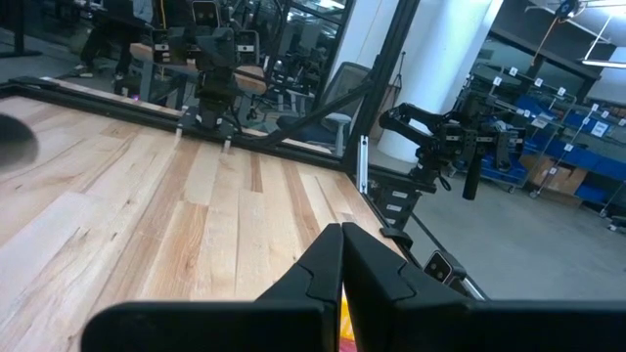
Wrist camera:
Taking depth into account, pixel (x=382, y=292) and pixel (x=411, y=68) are 4.1 meters apart.
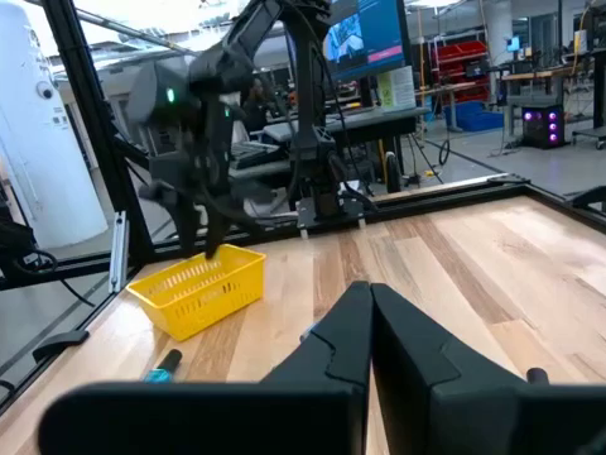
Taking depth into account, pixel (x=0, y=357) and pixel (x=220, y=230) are 2.5 meters apart.
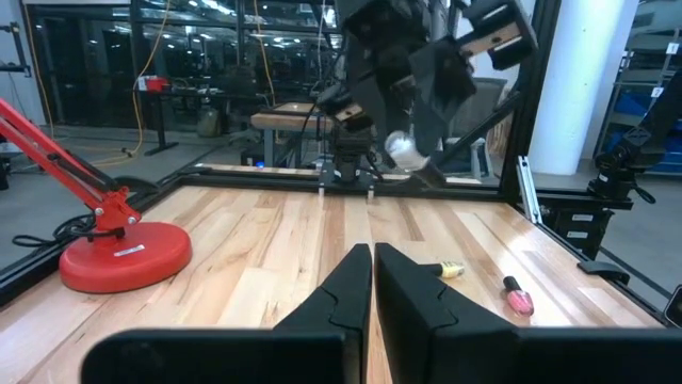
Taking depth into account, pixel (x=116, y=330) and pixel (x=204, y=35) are 4.1 meters apart.
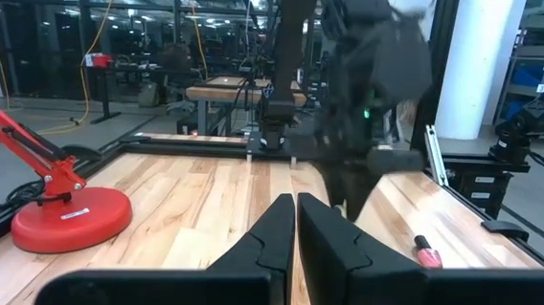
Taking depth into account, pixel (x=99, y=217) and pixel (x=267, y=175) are 0.3 meters apart.
